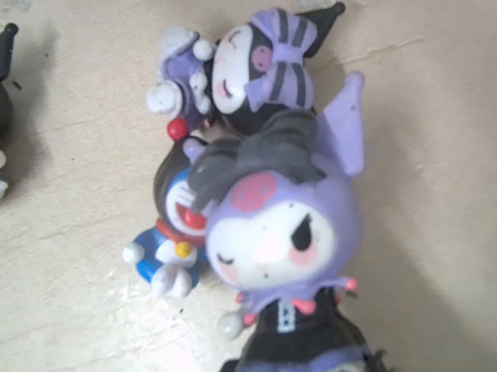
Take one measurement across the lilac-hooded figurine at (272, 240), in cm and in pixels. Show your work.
Real size: about 3.4 cm
Endpoints: (206, 242), (360, 239)
Size in pixels = sqrt((360 - 206)^2 + (242 - 239)^2) = 154 px
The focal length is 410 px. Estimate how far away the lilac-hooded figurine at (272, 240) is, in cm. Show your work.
Distance = focal length * real size / size in pixels = 410 * 3.4 / 154 = 9.1 cm
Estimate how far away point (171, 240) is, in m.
0.126
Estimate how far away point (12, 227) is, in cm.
15.5
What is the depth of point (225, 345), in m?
0.133
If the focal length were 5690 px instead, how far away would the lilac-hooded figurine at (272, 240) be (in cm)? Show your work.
Distance = focal length * real size / size in pixels = 5690 * 3.4 / 154 = 125.6 cm
